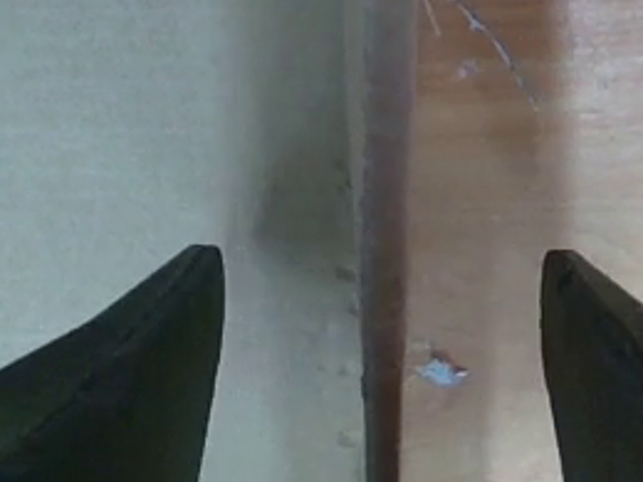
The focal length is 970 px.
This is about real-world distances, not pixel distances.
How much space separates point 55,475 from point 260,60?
0.086 meters

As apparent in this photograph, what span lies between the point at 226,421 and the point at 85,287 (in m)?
0.036

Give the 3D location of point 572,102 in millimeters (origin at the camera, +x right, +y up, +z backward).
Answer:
(41, 22, -153)

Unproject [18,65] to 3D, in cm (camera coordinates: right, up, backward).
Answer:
(-4.8, 2.8, -15.4)

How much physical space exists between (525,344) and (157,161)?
72 mm

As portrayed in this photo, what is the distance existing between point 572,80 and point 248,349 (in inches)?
2.90

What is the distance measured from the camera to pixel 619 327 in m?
0.110

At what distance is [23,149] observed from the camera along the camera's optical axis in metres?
0.161

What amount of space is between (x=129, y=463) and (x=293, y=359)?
0.245ft

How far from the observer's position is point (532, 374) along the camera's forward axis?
0.175 metres

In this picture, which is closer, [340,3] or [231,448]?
[340,3]

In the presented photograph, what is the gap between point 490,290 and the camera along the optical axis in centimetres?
16.9

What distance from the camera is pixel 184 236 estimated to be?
166mm

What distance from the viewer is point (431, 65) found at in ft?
0.497

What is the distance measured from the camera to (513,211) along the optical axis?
16.2cm

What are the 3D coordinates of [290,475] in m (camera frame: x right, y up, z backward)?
(-0.005, -0.044, -0.187)

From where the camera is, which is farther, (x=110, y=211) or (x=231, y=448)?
(x=231, y=448)

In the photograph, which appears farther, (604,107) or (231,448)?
(231,448)

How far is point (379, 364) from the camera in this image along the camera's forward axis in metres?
0.173

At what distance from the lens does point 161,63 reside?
153mm

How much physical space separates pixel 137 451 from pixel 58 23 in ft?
0.248
